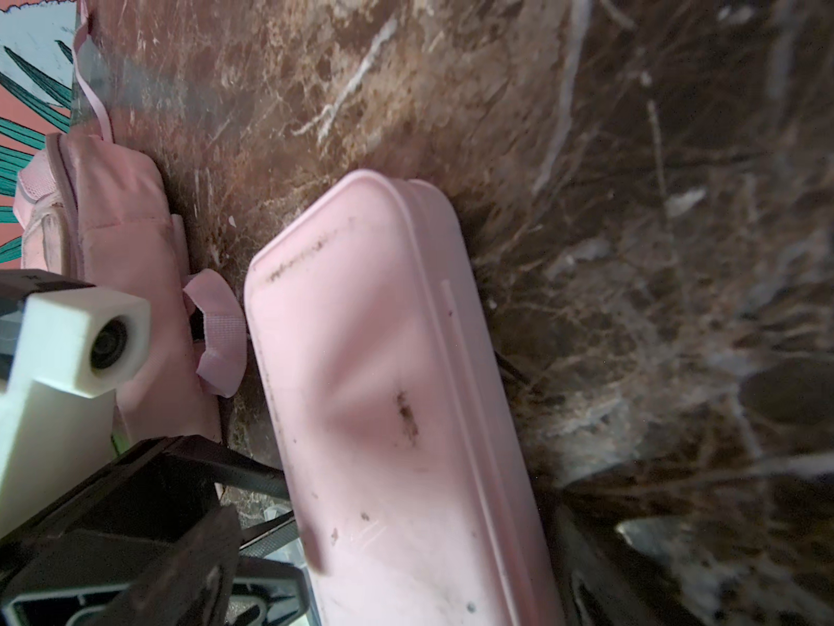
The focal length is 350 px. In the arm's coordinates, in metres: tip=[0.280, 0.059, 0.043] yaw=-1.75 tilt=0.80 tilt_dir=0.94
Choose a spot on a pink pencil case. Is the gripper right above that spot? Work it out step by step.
Pink pencil case: pixel (394, 426)
Where the gripper would land: (393, 521)
Gap right in the picture ≈ 0.001 m
Gap up in the picture ≈ 0.026 m
Picture right, in the arm's axes = (cos(yaw), sin(yaw)) = (cos(-1.75), sin(-1.75)) = (-0.178, -0.984)
Picture up, in the arm's axes = (-sin(yaw), cos(yaw)) = (0.984, -0.178)
Move = gap right × picture right + gap up × picture up = 0.001 × (-0.178, -0.984) + 0.026 × (0.984, -0.178) = (0.025, -0.006) m
New position = tip + move = (0.280, 0.059) + (0.025, -0.006) = (0.305, 0.053) m
Length of the move = √(0.025² + (-0.006)²) = 0.026 m
Lined up (within 0.02 m)? 0.026 ≥ 0.02, so no
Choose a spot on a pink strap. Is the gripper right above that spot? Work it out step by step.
Pink strap: pixel (224, 357)
Where the gripper would land: (393, 521)
Gap right in the picture ≈ -0.134 m
Gap up in the picture ≈ 0.018 m
Picture right, in the arm's axes = (cos(yaw), sin(yaw)) = (cos(-1.75), sin(-1.75)) = (-0.178, -0.984)
Picture up, in the arm's axes = (-sin(yaw), cos(yaw)) = (0.984, -0.178)
Move = gap right × picture right + gap up × picture up = -0.134 × (-0.178, -0.984) + 0.018 × (0.984, -0.178) = (0.042, 0.129) m
New position = tip + move = (0.280, 0.059) + (0.042, 0.129) = (0.322, 0.188) m
Length of the move = √(0.042² + 0.129²) = 0.136 m
Lined up (within 0.02 m)? 0.136 ≥ 0.02, so no
